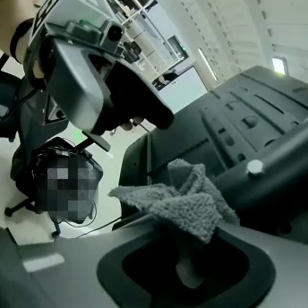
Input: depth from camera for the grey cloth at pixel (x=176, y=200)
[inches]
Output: Approximately 3.1 in.
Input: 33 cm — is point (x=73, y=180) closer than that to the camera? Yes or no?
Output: No.
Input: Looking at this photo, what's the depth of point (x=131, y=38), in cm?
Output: Approximately 356.7 cm.
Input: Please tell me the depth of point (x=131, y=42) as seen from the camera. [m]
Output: Approximately 2.634 m.
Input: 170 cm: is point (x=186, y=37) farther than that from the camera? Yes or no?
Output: Yes.
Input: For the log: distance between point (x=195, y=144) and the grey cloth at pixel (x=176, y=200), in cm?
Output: Approximately 30.4 cm.
